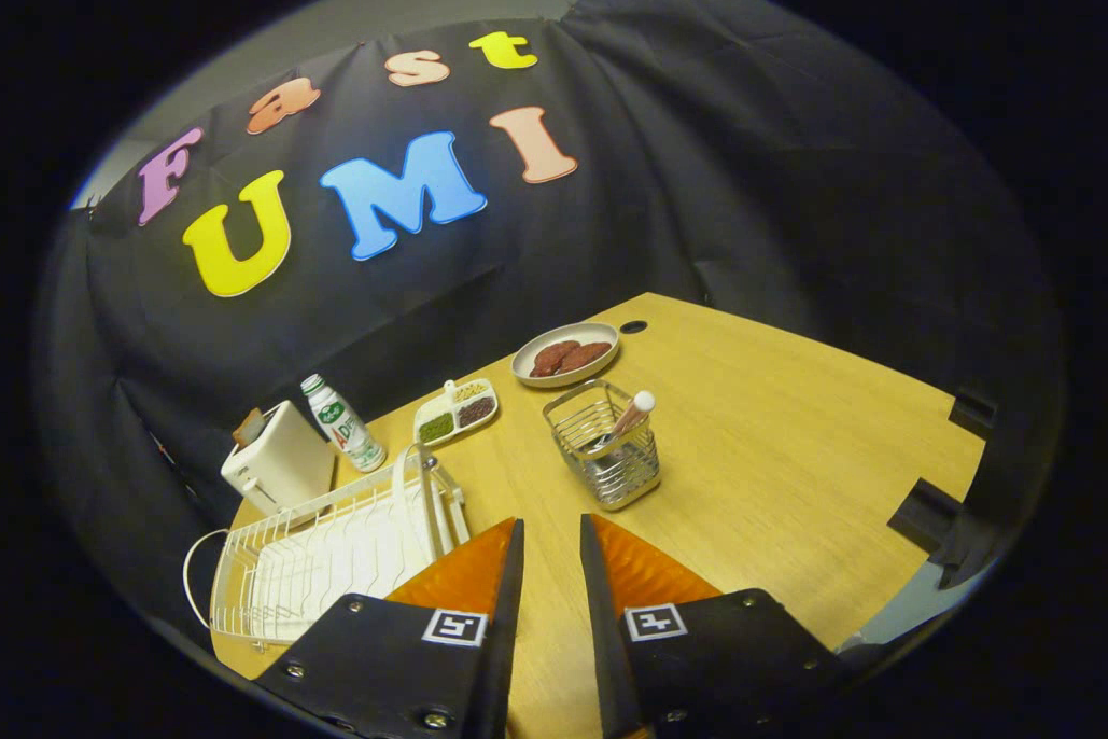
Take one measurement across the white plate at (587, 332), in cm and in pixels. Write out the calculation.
Real span ≈ 19.6 cm
Edges: (514, 372), (618, 338)
Apparent span = sqrt((618 - 514)^2 + (372 - 338)^2) = 109 px
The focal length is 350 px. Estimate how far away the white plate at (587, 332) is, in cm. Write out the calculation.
Depth = focal length * real span / apparent span = 350 * 19.6 / 109 = 62.9 cm
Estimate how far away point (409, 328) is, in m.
0.78
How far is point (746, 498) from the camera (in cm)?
27.0
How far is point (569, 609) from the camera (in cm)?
23.5
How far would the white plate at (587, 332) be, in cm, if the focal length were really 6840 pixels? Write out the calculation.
Depth = focal length * real span / apparent span = 6840 * 19.6 / 109 = 1229.9 cm
